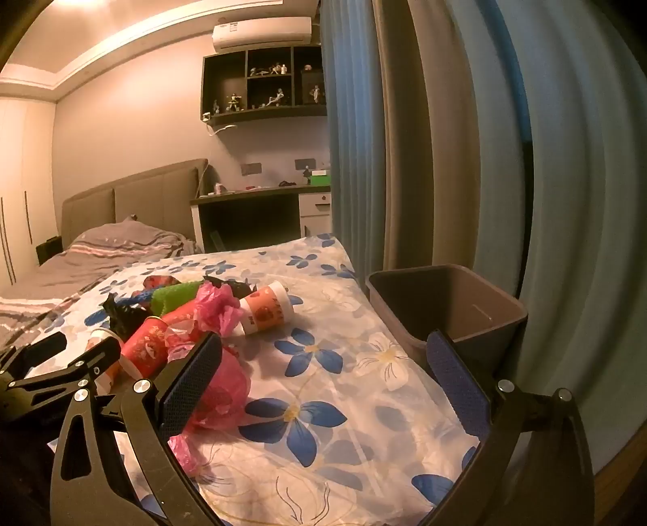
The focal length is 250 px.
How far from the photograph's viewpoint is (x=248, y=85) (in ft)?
4.945

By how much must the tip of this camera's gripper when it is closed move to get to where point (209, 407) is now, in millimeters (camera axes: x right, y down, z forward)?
(-109, 101, 65)

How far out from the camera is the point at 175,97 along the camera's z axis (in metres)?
1.595

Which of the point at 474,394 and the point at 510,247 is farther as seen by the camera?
the point at 510,247

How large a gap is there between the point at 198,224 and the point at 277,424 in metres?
1.579

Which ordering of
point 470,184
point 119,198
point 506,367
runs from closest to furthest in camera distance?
point 506,367, point 470,184, point 119,198

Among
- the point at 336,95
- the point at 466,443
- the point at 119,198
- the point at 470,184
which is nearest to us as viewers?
the point at 466,443

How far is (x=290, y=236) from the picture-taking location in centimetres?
172.6

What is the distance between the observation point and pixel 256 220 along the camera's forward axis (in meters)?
1.796

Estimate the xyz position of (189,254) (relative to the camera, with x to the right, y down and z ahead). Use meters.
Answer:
(-0.857, -0.063, 1.454)

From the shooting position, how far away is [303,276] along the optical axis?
1.930 feet

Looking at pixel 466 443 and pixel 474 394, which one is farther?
pixel 466 443

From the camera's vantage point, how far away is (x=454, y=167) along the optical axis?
44.7 cm

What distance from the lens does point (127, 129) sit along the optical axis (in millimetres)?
1577

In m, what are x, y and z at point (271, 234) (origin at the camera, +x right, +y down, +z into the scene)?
(-0.369, -0.220, 1.804)

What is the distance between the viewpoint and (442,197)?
0.496m

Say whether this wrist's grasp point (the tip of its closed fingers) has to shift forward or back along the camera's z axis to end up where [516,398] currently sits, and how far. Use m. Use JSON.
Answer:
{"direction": "back", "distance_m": 0.079}

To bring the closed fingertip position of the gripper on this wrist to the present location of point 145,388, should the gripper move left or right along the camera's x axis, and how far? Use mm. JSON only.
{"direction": "left", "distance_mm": 58}

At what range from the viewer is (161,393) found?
0.200ft

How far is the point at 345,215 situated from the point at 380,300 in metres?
0.911

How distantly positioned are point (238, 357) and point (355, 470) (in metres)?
0.220

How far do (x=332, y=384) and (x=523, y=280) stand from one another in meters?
0.361

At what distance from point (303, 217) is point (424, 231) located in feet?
3.670

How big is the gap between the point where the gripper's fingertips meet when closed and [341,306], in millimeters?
321

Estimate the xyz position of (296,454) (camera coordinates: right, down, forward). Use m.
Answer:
(-0.023, 0.175, 0.181)

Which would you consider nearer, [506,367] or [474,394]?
[474,394]

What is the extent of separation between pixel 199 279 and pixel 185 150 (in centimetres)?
181.7
